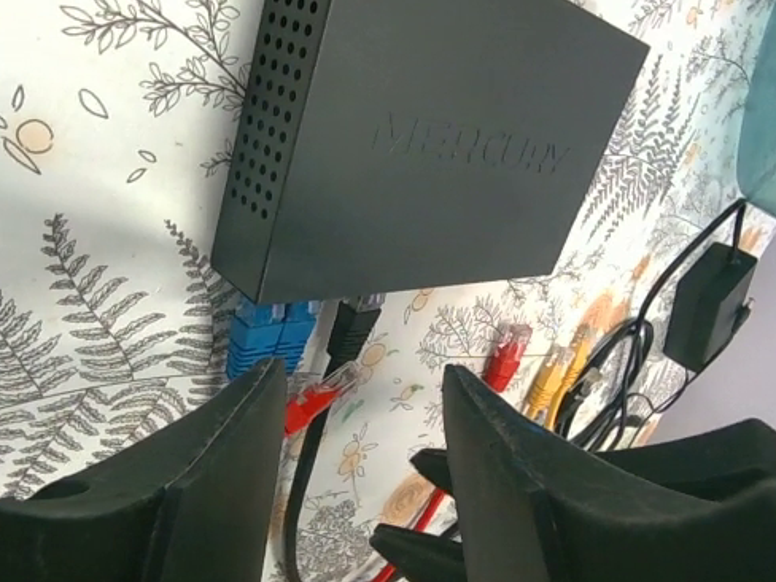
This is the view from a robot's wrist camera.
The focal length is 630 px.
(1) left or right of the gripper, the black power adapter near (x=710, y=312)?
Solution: right
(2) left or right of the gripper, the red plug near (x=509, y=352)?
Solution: right
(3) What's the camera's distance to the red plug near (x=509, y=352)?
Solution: about 32.8cm
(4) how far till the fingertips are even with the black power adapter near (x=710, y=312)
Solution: about 23.2cm
